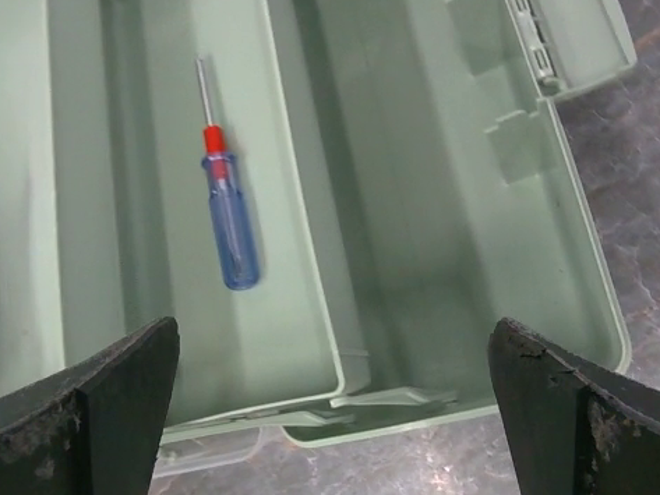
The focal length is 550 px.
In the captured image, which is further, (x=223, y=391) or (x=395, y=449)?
(x=395, y=449)

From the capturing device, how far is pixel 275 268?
35.9 centimetres

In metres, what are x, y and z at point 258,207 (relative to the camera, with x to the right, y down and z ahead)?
(-0.048, -0.027, 0.374)

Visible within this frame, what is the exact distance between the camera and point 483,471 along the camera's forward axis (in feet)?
1.29

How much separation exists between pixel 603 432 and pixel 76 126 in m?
0.34

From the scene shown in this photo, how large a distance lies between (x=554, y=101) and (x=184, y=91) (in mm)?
270

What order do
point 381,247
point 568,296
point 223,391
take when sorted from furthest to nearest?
1. point 381,247
2. point 568,296
3. point 223,391

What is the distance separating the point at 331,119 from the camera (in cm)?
51.6

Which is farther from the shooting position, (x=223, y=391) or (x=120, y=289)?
(x=223, y=391)

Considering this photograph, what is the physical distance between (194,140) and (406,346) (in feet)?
0.75

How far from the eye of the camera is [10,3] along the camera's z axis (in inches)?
17.85

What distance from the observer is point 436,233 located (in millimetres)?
447

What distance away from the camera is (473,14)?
0.39 m

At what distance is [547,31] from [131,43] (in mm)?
332

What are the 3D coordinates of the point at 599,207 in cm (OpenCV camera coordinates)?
(19.7, -2.9, 39.5)

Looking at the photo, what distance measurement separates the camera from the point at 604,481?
3.34 inches

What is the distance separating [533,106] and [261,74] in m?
0.19

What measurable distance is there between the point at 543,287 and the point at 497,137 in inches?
4.90

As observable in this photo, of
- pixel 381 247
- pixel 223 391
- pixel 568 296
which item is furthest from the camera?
pixel 381 247

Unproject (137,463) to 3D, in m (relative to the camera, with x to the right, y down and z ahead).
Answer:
(-0.043, 0.048, 0.119)

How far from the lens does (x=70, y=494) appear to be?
0.09 metres

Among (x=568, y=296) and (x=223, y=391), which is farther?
(x=568, y=296)

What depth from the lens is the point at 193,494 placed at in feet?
1.65
